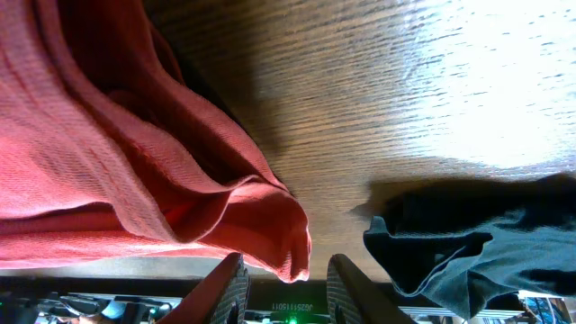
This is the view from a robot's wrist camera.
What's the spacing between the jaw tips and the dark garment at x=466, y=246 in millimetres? 98 mm
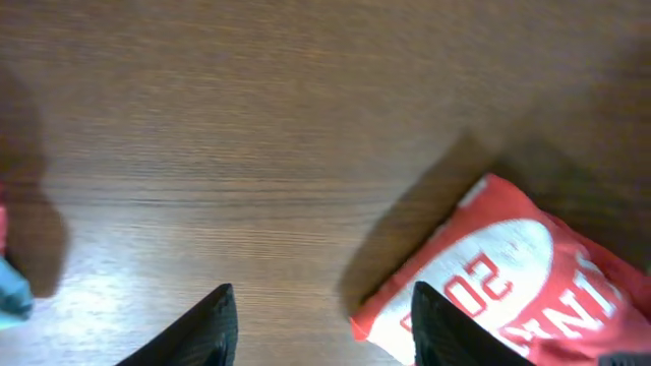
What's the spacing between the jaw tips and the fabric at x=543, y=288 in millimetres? 172 mm
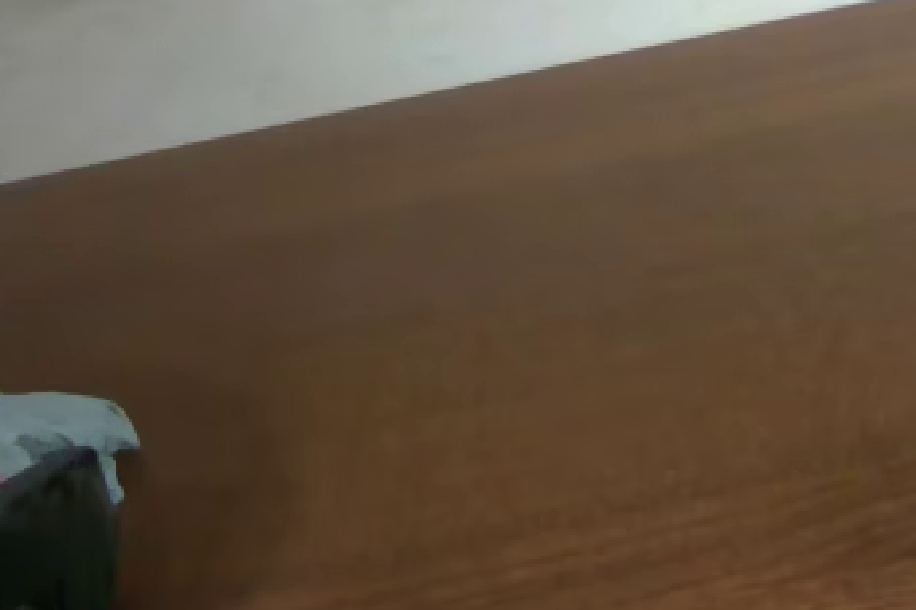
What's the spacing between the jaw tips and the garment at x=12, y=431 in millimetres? 293 mm
